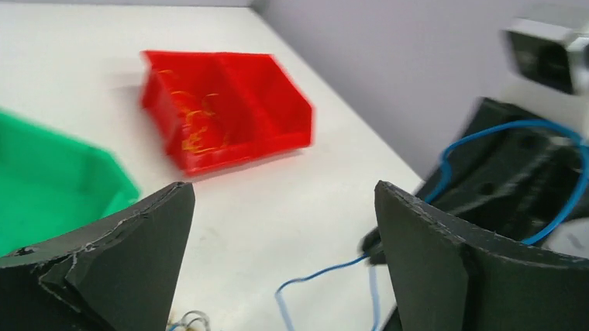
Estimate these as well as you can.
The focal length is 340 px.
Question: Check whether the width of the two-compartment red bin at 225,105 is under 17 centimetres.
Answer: No

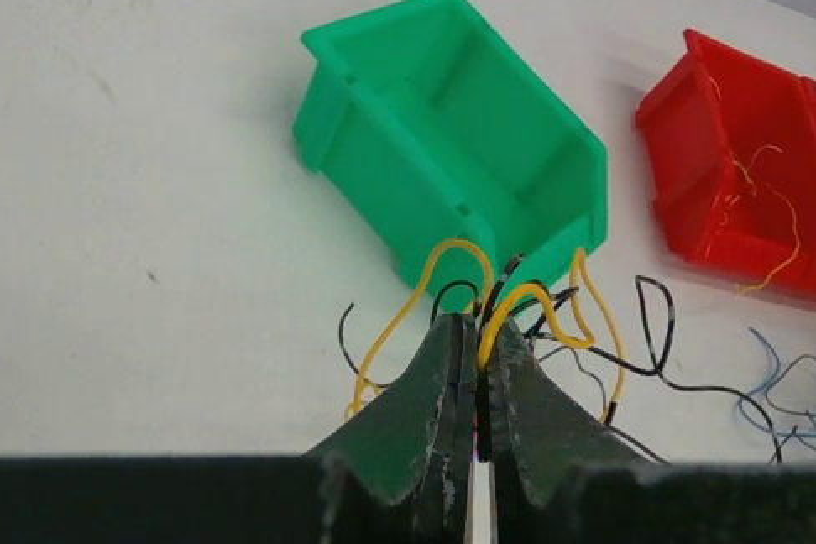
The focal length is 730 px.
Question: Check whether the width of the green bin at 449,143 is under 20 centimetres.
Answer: Yes

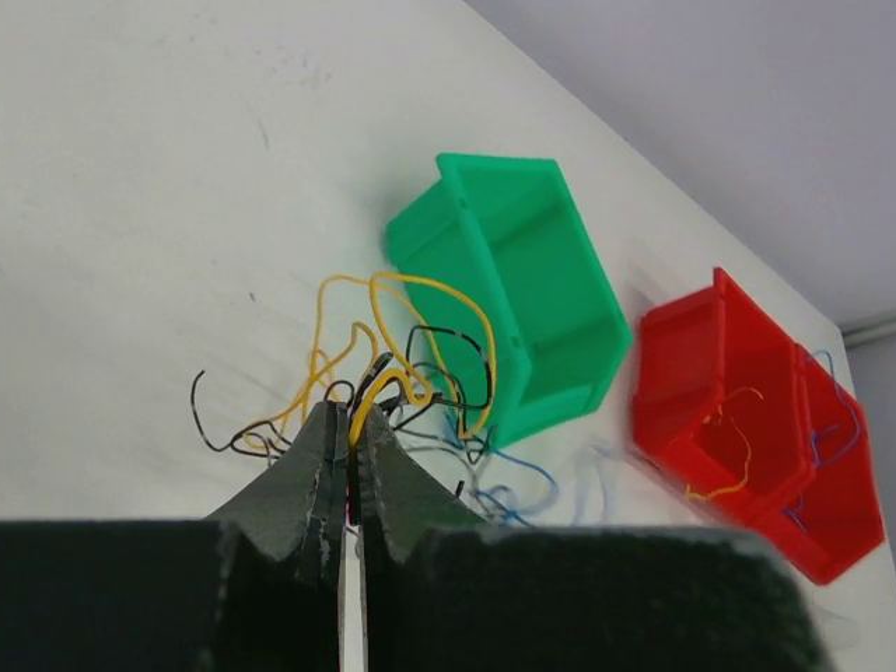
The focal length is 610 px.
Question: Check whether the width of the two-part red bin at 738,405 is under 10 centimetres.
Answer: No

